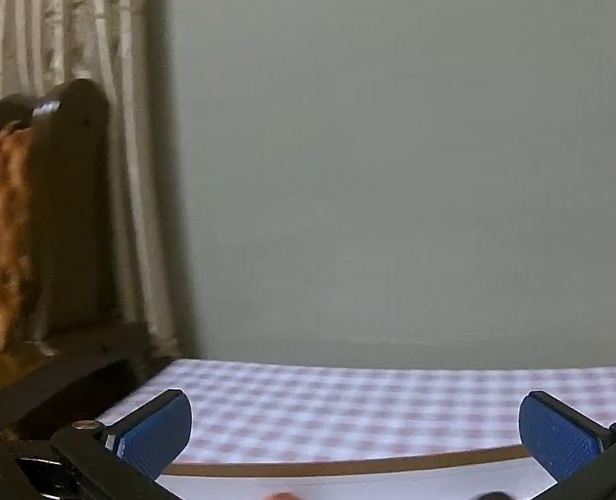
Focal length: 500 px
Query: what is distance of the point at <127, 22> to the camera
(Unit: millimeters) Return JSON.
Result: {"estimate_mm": 623}
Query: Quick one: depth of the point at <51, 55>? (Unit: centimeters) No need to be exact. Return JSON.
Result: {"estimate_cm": 66}
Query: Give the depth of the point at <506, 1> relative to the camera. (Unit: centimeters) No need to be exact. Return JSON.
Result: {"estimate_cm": 49}
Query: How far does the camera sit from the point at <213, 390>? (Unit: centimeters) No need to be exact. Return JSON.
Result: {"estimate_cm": 55}
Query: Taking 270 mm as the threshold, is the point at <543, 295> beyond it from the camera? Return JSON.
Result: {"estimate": true}
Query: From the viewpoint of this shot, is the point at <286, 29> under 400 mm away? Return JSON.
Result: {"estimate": false}
